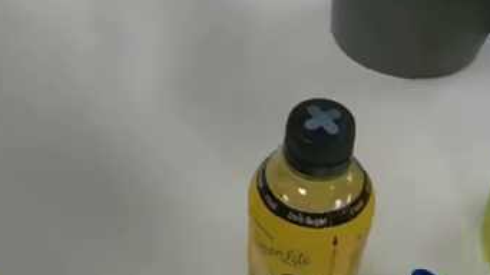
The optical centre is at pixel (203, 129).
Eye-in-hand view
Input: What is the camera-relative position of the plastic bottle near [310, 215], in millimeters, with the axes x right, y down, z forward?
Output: (49, 40, 261)
